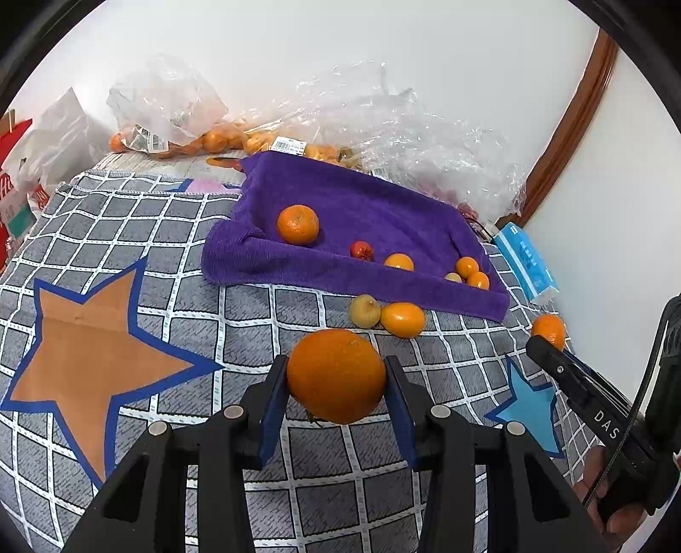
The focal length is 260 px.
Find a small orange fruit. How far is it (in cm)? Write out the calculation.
Position in the image: (402, 319)
Edges: (400, 337), (405, 302)
Size in the image = sqrt((405 - 400)^2 + (337 - 302)^2) = 35 px
Real size: about 3.1 cm
Distance = focal length * real size / size in the image = 260 * 3.1 / 35 = 23.0 cm
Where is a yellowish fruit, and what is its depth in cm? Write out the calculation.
Position in the image: (365, 311)
Edges: (364, 294), (364, 328)
Size in the image = 328 - 294 = 34 px
Real size: about 2.8 cm
Distance = focal length * real size / size in the image = 260 * 2.8 / 34 = 21.4 cm
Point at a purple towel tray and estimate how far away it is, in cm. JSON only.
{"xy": [362, 209], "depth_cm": 35.3}
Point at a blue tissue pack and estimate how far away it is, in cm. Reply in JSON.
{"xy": [528, 264], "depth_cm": 38.1}
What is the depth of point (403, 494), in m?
0.134
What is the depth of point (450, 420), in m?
0.070
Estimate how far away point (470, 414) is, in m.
0.197
